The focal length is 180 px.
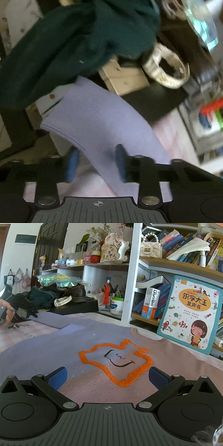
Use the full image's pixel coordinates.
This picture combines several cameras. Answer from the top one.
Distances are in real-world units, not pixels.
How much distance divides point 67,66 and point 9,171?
118 mm

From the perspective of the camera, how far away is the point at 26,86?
0.183m

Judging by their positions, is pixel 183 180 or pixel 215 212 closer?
pixel 215 212

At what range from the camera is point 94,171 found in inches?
5.75

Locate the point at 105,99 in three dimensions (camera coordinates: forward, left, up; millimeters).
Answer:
(184, 6, 12)

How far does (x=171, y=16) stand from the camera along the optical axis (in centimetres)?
31.3

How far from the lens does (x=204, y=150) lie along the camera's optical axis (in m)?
0.483

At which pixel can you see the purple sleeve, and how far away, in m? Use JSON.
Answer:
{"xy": [94, 117], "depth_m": 0.168}

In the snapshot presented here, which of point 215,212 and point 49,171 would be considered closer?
point 215,212

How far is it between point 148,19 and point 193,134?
1.329 ft

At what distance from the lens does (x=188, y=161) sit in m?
0.371

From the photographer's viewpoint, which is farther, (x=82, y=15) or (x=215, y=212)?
(x=82, y=15)

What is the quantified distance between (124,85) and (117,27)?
8.1 cm

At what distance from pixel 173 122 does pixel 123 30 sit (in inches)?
10.77

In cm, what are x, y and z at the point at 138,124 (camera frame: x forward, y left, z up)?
(20.2, -3.1, -1.5)

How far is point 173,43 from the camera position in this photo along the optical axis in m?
0.322

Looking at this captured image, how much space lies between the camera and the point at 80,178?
0.441 feet

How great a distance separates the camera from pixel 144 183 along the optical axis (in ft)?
0.237
